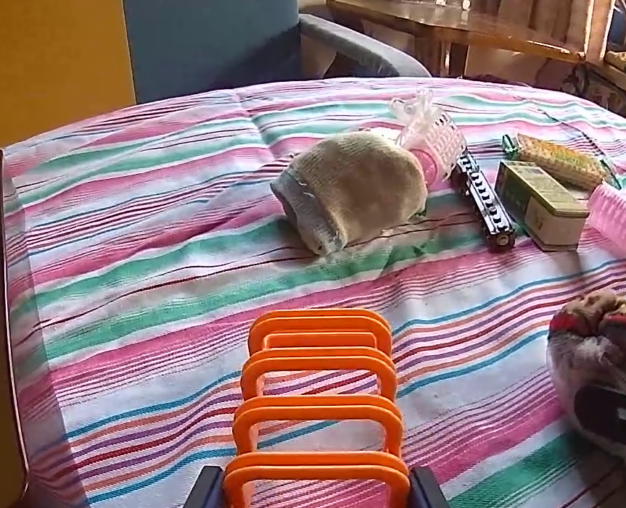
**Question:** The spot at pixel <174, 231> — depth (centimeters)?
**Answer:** Looking through the camera, the spot at pixel <174, 231> is about 24.8 cm away.

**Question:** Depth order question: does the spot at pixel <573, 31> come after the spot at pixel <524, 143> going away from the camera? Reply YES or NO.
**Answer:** YES

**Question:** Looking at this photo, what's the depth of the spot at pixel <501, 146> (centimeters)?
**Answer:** The spot at pixel <501, 146> appears at a camera distance of 38.0 cm.

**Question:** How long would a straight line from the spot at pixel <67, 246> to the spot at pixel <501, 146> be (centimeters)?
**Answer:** Measured point to point, the spot at pixel <67, 246> and the spot at pixel <501, 146> are 35.9 cm apart.

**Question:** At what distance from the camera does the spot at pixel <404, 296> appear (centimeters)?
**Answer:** The distance between the lens and the spot at pixel <404, 296> is 21.2 cm.

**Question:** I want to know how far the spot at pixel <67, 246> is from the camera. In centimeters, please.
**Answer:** From the viewpoint of this photo, the spot at pixel <67, 246> is 24.6 cm away.

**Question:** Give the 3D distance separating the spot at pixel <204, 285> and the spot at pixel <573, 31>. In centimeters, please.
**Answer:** As the crow flies, the spot at pixel <204, 285> to the spot at pixel <573, 31> is 158.6 cm.

